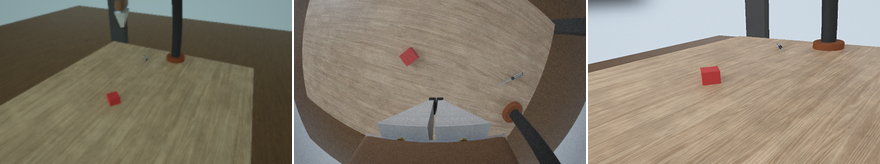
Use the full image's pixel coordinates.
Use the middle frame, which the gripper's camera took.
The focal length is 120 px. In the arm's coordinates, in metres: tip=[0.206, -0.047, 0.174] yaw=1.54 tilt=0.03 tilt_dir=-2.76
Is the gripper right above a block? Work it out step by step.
Block: at (409, 56)
Where the gripper would land: (440, 63)
Offset right in the image ~ -0.084 m
Offset up in the image ~ 0.027 m
Image right, in the arm's axes = (cos(yaw), sin(yaw)) = (cos(1.54), sin(1.54)) = (0.031, 1.000)
Image up, in the arm's axes = (-sin(yaw), cos(yaw)) = (-1.000, 0.031)
Move = offset right * image right + offset up * image up = -0.084 * (0.031, 1.000) + 0.027 * (-1.000, 0.031) = (-0.030, -0.083) m
Goal = tip + move = (0.206, -0.047) + (-0.030, -0.083) = (0.176, -0.130) m
Length of the move = sqrt((-0.030)**2 + (-0.083)**2) = 0.088 m
Lined up (within 0.02 m)? 0.088 >= 0.02, so no
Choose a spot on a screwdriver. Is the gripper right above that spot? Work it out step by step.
Screwdriver: at (513, 77)
Where the gripper would land: (440, 63)
Offset right in the image ~ 0.243 m
Offset up in the image ~ -0.046 m
Image right, in the arm's axes = (cos(yaw), sin(yaw)) = (cos(1.54), sin(1.54)) = (0.031, 1.000)
Image up, in the arm's axes = (-sin(yaw), cos(yaw)) = (-1.000, 0.031)
Move = offset right * image right + offset up * image up = 0.243 * (0.031, 1.000) + (-0.046) * (-1.000, 0.031) = (0.054, 0.242) m
Goal = tip + move = (0.206, -0.047) + (0.054, 0.242) = (0.260, 0.195) m
Length of the move = sqrt(0.054**2 + 0.242**2) = 0.248 m
Lined up (within 0.02 m)? 0.248 >= 0.02, so no
